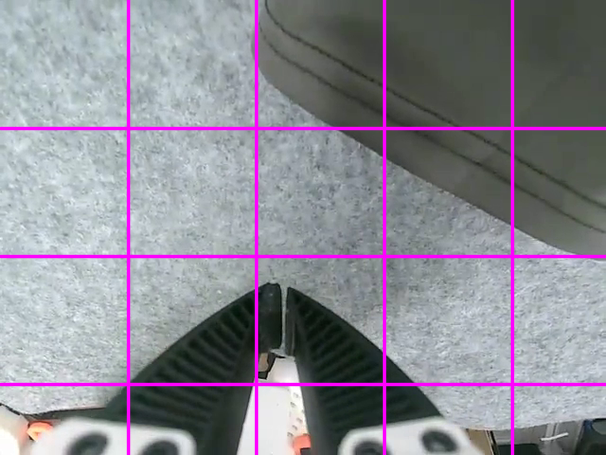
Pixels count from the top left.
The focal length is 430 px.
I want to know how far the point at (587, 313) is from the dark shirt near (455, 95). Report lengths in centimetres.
16.3 cm.

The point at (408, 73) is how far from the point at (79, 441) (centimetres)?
11.2 cm.

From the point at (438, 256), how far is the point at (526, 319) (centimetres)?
6.5 cm.

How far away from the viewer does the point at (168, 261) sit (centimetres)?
21.6 cm.

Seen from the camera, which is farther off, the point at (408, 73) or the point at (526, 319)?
The point at (526, 319).

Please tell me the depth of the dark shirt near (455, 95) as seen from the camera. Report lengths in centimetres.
12.1 cm.

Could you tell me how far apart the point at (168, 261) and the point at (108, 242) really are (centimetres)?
3.1 cm.

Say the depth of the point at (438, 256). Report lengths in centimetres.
20.4 cm.

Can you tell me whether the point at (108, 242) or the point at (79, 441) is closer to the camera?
The point at (79, 441).

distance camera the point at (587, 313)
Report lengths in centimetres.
22.0 cm.

